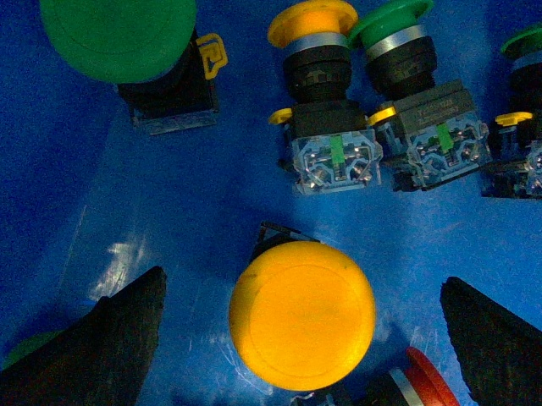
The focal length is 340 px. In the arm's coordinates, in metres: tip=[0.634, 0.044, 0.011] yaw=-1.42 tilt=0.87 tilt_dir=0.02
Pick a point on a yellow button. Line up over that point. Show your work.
Yellow button: pixel (302, 315)
Spot straight below the gripper: (299, 277)
Error right in the image ≈ -0.004 m
Error up in the image ≈ -0.012 m
Image right, in the arm's axes = (cos(yaw), sin(yaw)) = (cos(-1.42), sin(-1.42)) = (0.150, -0.989)
Image up, in the arm's axes = (-sin(yaw), cos(yaw)) = (0.989, 0.150)
Move = error right × image right + error up × image up = -0.004 × (0.150, -0.989) + (-0.012) × (0.989, 0.150) = (-0.012, 0.002) m
New position = tip + move = (0.634, 0.044) + (-0.012, 0.002) = (0.622, 0.046) m
Distance to move = √((-0.012)² + 0.002²) = 0.012 m
Lined up to begin with (within 0.02 m)? 0.012 < 0.02, so yes
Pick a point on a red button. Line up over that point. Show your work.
Red button: pixel (414, 381)
Spot straight below the gripper: (299, 277)
Error right in the image ≈ 0.060 m
Error up in the image ≈ -0.035 m
Image right, in the arm's axes = (cos(yaw), sin(yaw)) = (cos(-1.42), sin(-1.42)) = (0.150, -0.989)
Image up, in the arm's axes = (-sin(yaw), cos(yaw)) = (0.989, 0.150)
Move = error right × image right + error up × image up = 0.060 × (0.150, -0.989) + (-0.035) × (0.989, 0.150) = (-0.026, -0.065) m
New position = tip + move = (0.634, 0.044) + (-0.026, -0.065) = (0.608, -0.021) m
Distance to move = √((-0.026)² + (-0.065)²) = 0.070 m
Lined up to begin with (within 0.02 m)? 0.070 ≥ 0.02, so no
